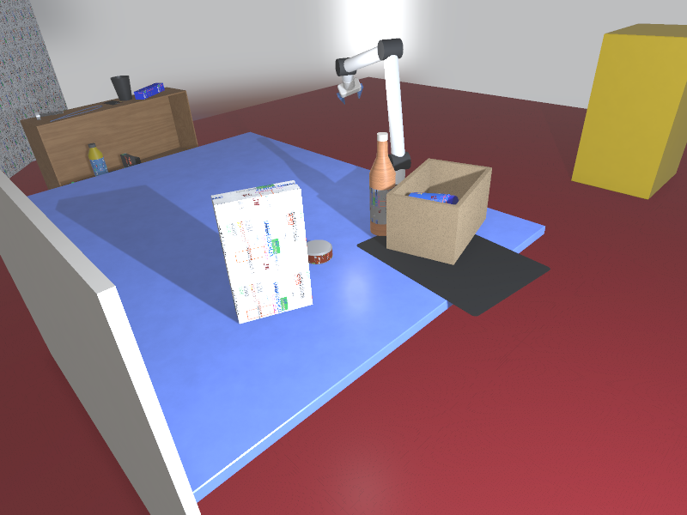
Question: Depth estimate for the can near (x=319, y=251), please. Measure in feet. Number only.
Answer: 4.2

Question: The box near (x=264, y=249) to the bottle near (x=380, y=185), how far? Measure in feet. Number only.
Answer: 1.5

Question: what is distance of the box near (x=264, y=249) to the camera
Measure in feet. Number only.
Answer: 3.3

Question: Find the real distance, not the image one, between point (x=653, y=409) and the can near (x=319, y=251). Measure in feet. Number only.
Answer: 4.5

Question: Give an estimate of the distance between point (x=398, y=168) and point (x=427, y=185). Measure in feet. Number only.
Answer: 0.5

